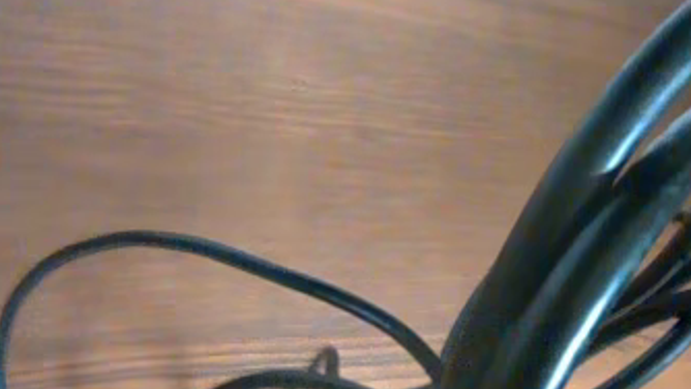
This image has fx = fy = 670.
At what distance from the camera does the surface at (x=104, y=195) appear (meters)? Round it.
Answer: 0.38
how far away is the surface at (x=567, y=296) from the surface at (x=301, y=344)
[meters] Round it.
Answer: 0.34
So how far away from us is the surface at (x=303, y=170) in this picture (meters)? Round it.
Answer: 0.44
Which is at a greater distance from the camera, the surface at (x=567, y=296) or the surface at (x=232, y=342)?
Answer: surface at (x=232, y=342)
